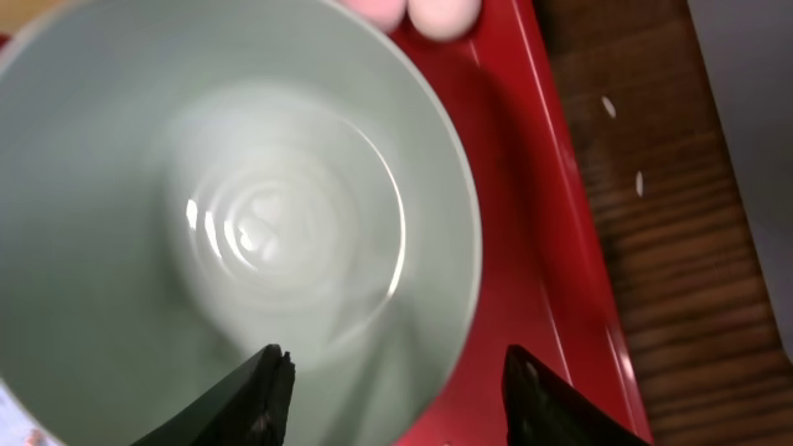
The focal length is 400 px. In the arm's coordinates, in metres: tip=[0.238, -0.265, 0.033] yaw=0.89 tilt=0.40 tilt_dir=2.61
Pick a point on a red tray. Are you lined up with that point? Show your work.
Red tray: at (547, 310)
Going straight down, the gripper lands at: (396, 341)
Offset right in the image ≈ 0.049 m
Offset up in the image ≈ 0.003 m
Image right, in the arm's axes = (cos(yaw), sin(yaw)) = (cos(0.89), sin(0.89)) = (0.629, 0.777)
Image up, in the arm's axes = (-sin(yaw), cos(yaw)) = (-0.777, 0.629)
Move = offset right × image right + offset up × image up = 0.049 × (0.629, 0.777) + 0.003 × (-0.777, 0.629) = (0.028, 0.040) m
Goal = tip + move = (0.238, -0.265) + (0.028, 0.040) = (0.266, -0.225) m
Distance to move = √(0.028² + 0.040²) = 0.049 m
Lined up (within 0.02 m)? 0.049 ≥ 0.02, so no
